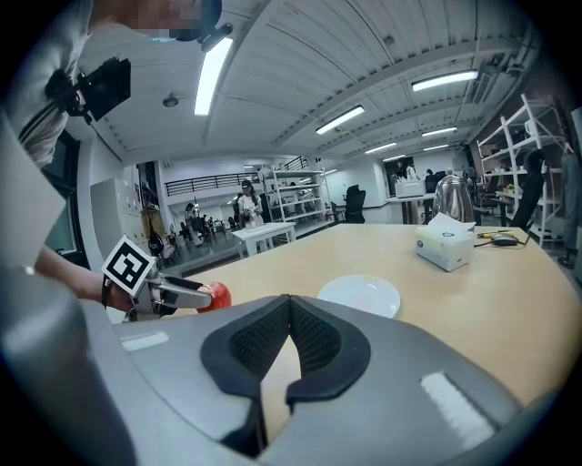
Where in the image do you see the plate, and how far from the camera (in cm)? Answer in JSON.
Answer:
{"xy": [359, 295], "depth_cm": 23.3}

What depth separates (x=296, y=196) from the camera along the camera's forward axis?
404.7 cm

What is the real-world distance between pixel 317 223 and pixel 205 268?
3.408 metres

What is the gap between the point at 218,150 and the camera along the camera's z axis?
2820 mm

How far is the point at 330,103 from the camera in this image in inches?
80.10

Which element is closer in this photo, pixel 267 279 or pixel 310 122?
pixel 267 279

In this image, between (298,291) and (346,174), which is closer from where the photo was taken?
(298,291)

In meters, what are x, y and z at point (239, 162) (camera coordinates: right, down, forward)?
(-2.615, -3.316, 6.394)

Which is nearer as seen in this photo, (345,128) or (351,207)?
(351,207)

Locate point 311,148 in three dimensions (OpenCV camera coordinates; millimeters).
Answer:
(718, -2774, 4438)

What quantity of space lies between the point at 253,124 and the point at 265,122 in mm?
256

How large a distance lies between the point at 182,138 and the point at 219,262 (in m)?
2.760

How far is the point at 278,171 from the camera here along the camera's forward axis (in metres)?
3.173

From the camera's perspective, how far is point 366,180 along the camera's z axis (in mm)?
4661

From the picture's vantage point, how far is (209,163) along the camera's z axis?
5958mm

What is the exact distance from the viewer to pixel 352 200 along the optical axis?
240.6 cm

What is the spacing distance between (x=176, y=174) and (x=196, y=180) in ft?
3.725

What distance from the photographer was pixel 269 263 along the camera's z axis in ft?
1.690
